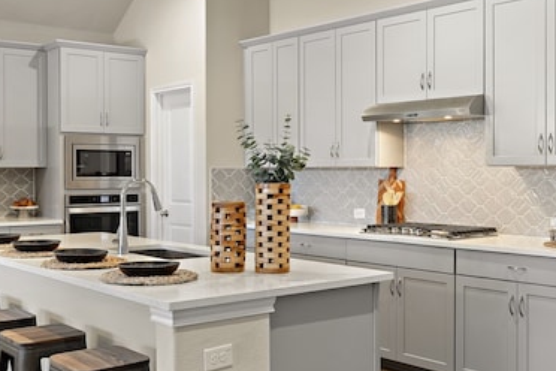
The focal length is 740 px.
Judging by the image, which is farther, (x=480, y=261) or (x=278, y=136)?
(x=278, y=136)

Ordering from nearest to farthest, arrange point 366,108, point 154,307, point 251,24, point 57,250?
point 154,307 → point 57,250 → point 366,108 → point 251,24

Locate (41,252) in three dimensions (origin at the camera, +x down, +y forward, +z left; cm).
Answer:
(36, 406, 129)

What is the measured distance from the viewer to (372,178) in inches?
235

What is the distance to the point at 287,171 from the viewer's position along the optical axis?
3189 millimetres

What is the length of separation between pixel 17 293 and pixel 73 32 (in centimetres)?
390

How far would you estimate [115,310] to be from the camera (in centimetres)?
339

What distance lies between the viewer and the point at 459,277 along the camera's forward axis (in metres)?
4.57

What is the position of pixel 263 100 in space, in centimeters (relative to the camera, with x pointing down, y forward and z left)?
(-74, 648, 12)

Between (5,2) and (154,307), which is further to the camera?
(5,2)

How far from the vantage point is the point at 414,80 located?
17.1 ft

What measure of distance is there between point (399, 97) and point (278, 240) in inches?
98.2

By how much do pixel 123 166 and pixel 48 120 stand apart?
2.68 feet

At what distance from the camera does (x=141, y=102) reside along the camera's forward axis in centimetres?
735

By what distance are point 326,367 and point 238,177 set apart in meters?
3.74

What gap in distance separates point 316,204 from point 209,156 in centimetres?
102

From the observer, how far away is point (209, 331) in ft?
8.83

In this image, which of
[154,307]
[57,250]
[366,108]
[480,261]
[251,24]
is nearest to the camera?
[154,307]

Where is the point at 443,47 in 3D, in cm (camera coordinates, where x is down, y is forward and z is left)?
(-93, 501, -111)

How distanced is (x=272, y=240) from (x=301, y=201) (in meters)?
3.47

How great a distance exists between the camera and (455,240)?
15.2 ft

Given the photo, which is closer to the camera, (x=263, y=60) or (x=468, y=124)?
(x=468, y=124)

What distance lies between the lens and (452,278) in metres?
4.61
